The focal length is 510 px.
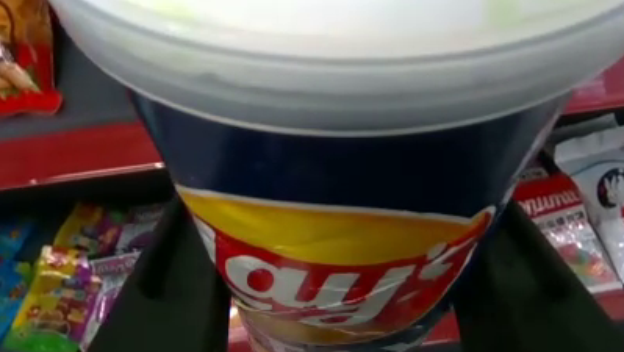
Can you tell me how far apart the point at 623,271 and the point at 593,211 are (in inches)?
3.44

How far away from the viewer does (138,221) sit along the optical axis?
839 mm

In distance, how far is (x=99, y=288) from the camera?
0.738 metres

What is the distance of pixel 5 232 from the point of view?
839 millimetres

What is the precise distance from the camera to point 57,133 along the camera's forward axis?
1.267ft

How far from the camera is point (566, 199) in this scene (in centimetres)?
73.4

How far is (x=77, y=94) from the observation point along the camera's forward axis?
16.26 inches

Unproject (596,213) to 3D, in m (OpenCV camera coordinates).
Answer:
(0.402, 0.053, 0.729)

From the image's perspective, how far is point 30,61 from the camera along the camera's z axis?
403 millimetres

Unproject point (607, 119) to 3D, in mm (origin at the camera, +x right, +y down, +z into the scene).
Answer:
(469, -89, 815)

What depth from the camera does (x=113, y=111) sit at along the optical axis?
0.391 m

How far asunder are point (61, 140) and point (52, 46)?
102mm

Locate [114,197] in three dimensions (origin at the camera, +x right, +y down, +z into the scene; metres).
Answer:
(-0.342, 0.039, 0.874)

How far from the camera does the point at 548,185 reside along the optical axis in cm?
75.5

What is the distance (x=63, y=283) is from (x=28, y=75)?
465mm
